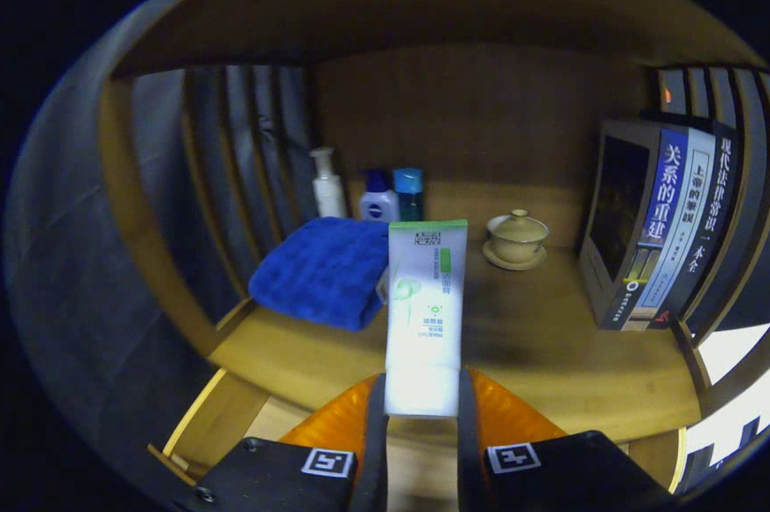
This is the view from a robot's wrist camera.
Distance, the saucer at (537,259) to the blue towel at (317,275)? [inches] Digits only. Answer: 11.7
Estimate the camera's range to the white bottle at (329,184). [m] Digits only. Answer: 0.431
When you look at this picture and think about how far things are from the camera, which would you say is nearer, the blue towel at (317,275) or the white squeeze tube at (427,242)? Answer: white squeeze tube
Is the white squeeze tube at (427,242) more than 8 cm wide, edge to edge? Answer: no
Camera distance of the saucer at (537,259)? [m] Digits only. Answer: 0.393
